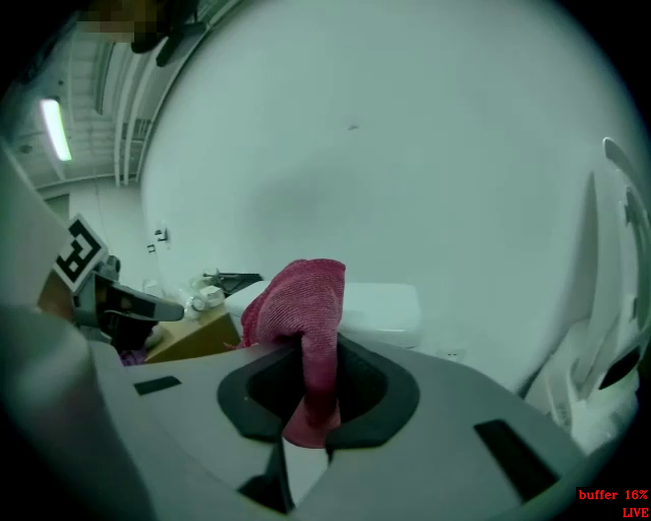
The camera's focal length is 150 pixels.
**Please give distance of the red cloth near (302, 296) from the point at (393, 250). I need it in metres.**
0.279 meters

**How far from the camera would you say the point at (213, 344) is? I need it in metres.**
0.325 meters

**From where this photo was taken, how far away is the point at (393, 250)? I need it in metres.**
0.318 meters

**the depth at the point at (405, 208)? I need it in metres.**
0.286 meters

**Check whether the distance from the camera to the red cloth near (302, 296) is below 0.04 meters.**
no

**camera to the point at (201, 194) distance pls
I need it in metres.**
0.603 meters

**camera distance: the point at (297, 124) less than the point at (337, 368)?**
no

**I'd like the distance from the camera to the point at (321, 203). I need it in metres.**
0.365 meters

